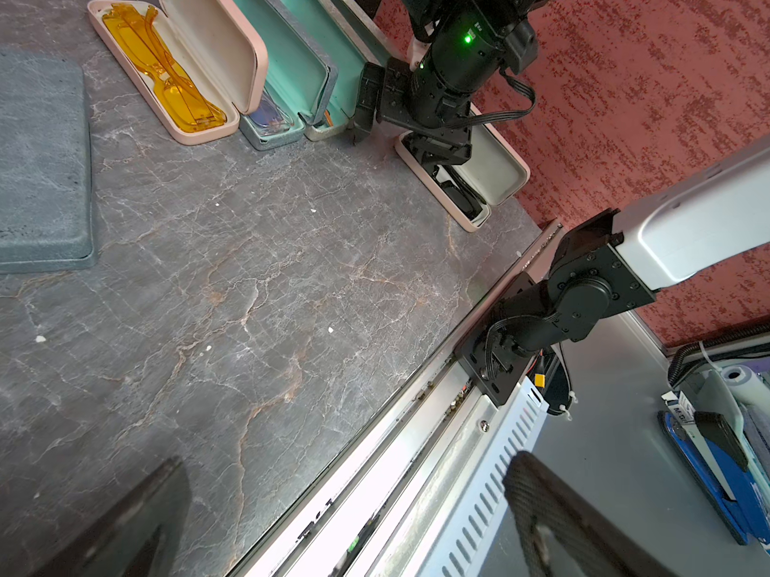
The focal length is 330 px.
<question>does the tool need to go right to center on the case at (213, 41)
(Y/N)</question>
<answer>N</answer>
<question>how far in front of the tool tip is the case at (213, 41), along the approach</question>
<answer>Looks like 330 millimeters.</answer>
